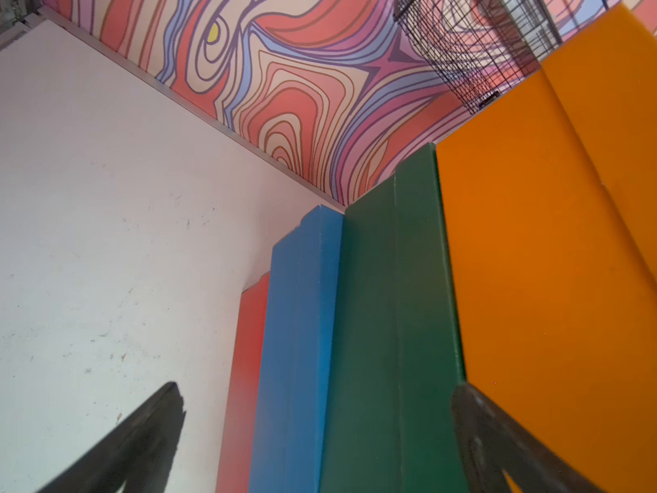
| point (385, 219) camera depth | 10 in |
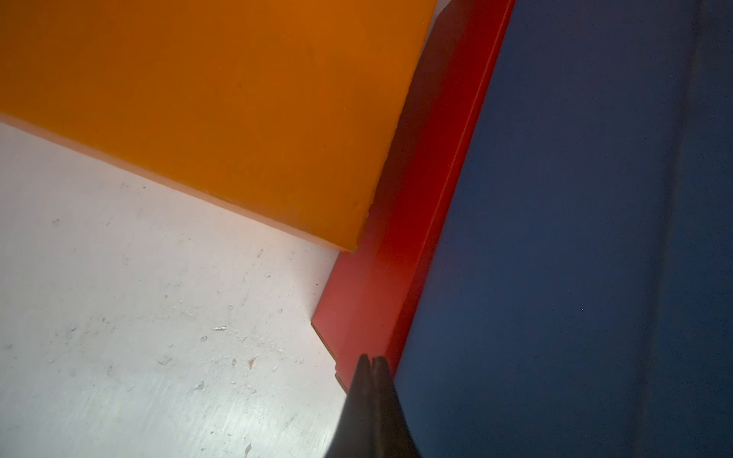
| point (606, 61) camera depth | 4 in |
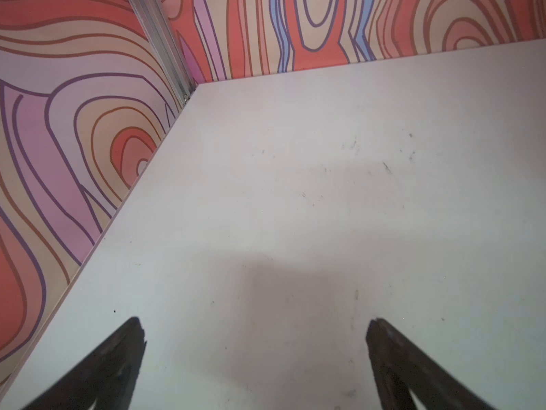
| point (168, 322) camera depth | 7 in |
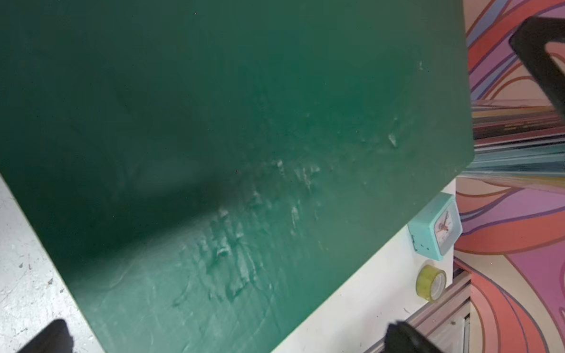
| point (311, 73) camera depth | 6 in |
